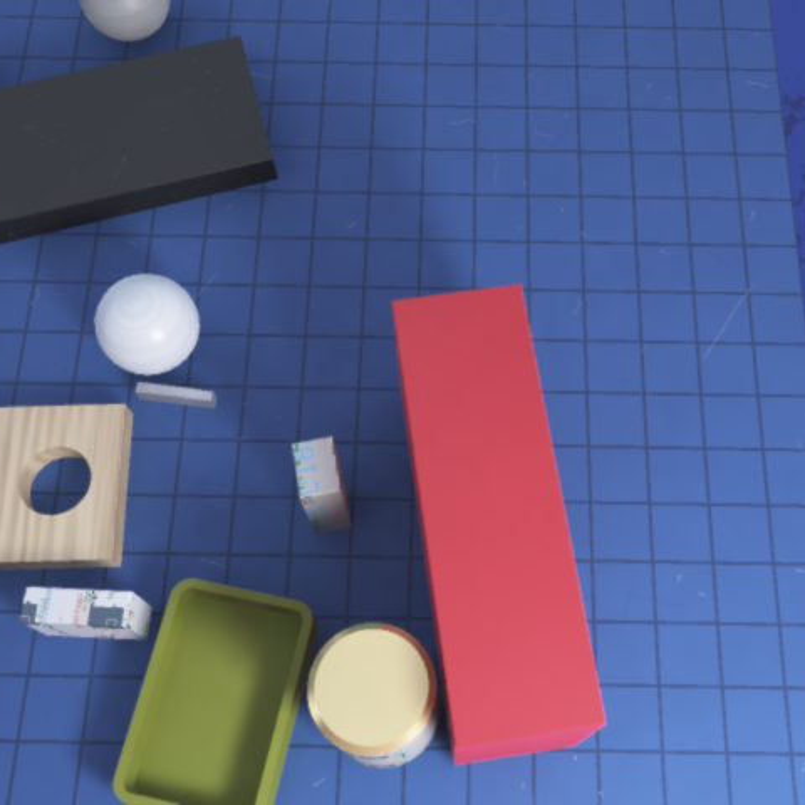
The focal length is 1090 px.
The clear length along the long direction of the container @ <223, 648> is 121 millimetres.
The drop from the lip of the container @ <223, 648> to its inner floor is 25 millimetres.
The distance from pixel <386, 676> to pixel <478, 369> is 169 millimetres.
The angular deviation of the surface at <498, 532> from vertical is 90 deg.
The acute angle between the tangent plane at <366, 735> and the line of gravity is 90 deg.
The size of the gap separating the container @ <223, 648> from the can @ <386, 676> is 19 millimetres.
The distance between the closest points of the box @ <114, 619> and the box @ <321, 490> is 112 millimetres.
